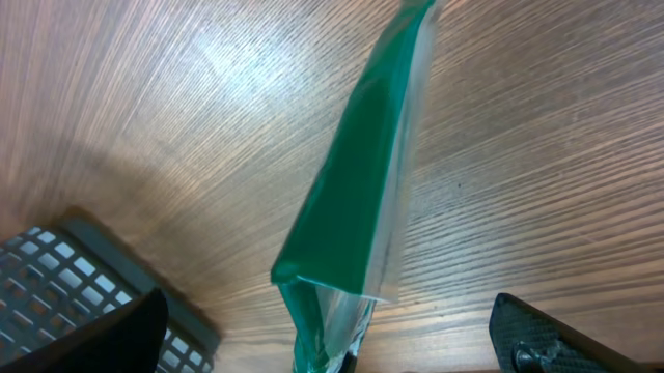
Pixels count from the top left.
### From the wrist camera's point of view, how high or low is the green foil pouch relative to the gripper's aim? A rough figure will do. Don't use digits.
Up by four centimetres

